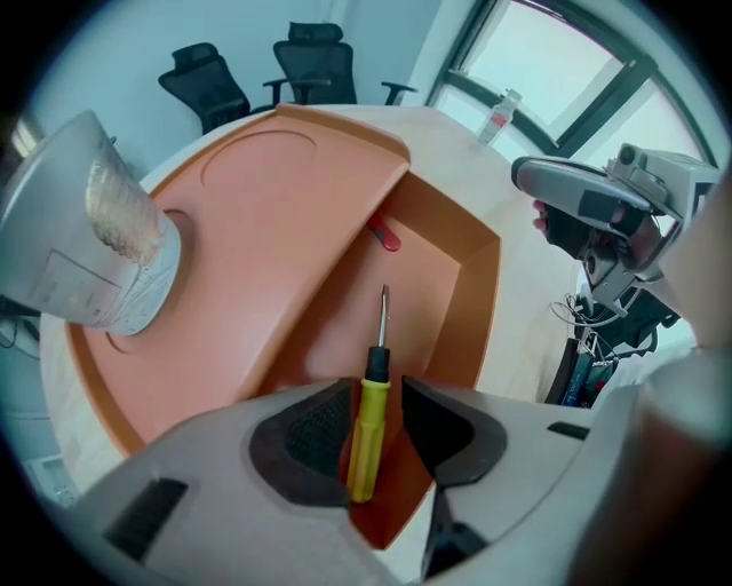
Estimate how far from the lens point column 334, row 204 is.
8cm
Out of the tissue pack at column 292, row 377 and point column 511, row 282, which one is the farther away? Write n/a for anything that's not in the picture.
n/a
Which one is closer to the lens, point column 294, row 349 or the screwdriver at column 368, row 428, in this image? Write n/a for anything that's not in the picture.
The screwdriver at column 368, row 428
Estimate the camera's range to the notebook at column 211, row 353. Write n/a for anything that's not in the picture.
n/a
